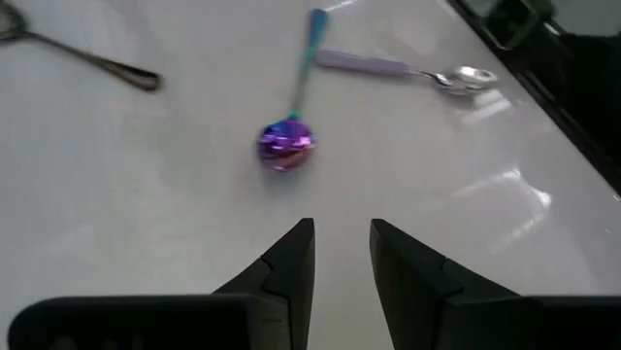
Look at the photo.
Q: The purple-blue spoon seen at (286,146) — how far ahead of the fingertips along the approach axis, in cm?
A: 12.3
